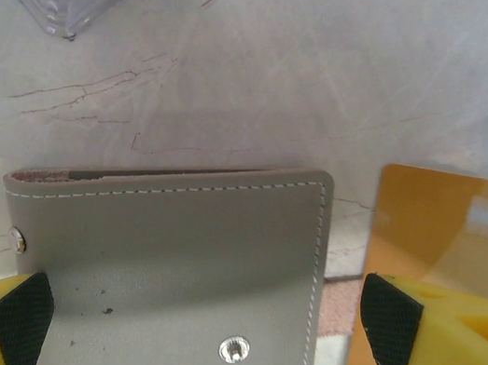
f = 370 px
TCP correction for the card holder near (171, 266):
9 mm to the left / 6 mm up
